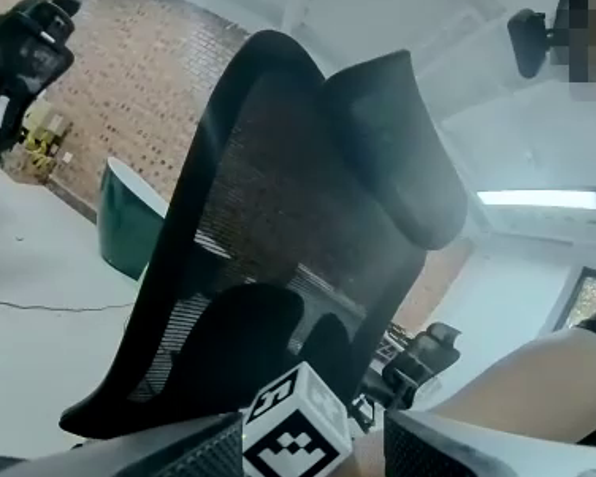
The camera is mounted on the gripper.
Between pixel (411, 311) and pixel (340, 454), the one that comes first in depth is pixel (340, 454).
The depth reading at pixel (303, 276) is 31.8 centimeters.
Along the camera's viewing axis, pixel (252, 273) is 27.2 centimeters out.
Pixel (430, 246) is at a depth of 42.7 centimeters.
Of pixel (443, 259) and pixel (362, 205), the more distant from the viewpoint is pixel (443, 259).
